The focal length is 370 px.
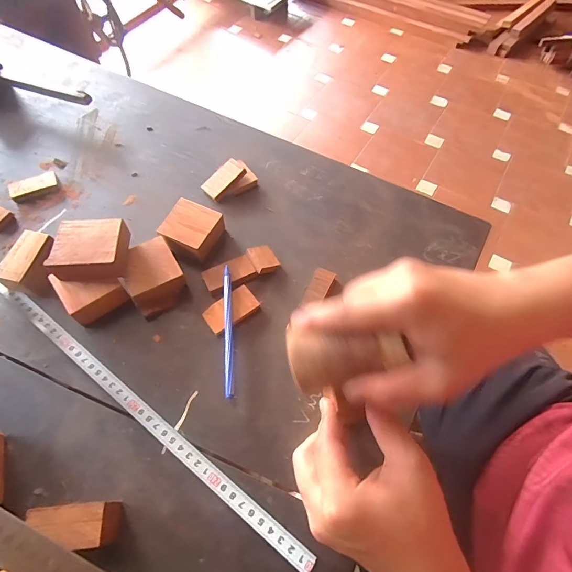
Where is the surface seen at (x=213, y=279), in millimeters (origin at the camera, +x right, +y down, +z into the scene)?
(-77, -6, 399)

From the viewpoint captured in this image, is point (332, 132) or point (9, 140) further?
point (332, 132)

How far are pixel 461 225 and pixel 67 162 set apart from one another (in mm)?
514

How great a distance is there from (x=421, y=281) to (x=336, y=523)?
15.7cm

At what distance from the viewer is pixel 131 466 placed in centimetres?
31.8

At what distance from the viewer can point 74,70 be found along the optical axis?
1.922 feet

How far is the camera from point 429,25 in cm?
222.0

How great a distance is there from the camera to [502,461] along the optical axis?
0.39 meters

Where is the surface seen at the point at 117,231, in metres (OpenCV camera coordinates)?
(-0.168, -0.054, 0.372)

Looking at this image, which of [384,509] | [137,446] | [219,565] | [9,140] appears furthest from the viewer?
[9,140]

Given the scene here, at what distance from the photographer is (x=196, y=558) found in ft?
0.95

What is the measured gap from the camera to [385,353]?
0.24 meters

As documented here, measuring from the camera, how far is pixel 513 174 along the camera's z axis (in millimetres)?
1705

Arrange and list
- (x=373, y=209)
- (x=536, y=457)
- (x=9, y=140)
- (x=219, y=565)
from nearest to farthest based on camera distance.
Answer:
(x=219, y=565) → (x=536, y=457) → (x=373, y=209) → (x=9, y=140)

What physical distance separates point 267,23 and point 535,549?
2678mm

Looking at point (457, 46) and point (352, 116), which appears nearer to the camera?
point (352, 116)

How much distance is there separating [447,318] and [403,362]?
0.04 m

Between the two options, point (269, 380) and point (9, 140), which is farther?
point (9, 140)

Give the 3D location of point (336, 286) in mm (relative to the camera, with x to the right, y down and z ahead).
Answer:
(55, 1, 407)

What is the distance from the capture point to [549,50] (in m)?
2.02

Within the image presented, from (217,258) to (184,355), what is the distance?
0.12m

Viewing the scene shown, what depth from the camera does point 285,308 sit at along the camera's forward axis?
1.282 ft

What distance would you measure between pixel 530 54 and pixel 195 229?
8.625 ft
